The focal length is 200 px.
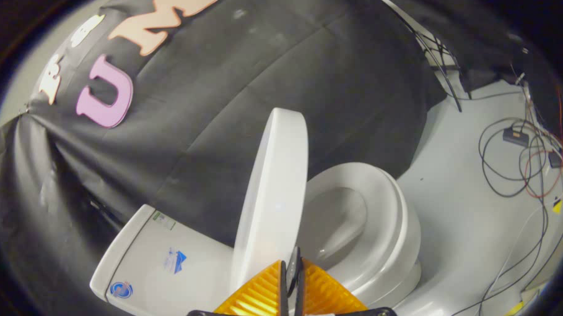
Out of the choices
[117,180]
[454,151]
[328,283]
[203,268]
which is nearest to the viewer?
[328,283]

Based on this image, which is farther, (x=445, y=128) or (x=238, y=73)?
(x=445, y=128)

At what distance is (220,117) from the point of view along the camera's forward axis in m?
0.62

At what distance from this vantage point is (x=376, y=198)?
270 millimetres

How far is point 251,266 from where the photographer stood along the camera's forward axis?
0.405 ft

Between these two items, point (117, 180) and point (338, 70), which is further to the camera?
point (117, 180)

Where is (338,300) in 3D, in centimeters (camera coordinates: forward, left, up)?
(7.4, -2.8, -8.1)

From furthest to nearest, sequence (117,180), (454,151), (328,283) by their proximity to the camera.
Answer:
(117,180), (454,151), (328,283)

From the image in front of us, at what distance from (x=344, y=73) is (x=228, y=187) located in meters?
0.60

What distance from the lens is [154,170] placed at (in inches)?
27.12

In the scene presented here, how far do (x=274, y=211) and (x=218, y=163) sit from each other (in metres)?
0.59

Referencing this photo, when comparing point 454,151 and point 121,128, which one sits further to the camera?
point 121,128

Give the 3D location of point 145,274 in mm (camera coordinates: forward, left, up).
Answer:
(266, 277, -248)

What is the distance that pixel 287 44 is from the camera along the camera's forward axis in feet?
1.75

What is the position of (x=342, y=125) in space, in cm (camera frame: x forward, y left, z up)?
(63.9, -19.8, 12.8)

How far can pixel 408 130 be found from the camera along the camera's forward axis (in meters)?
0.67

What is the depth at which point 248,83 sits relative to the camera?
1.902 ft

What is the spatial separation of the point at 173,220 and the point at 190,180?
0.843 feet

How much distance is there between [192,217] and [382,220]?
778 millimetres

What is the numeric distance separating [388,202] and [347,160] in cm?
45.7

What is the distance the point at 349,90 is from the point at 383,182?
1.436ft

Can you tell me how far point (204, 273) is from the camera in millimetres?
370

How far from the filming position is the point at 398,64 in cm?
58.3
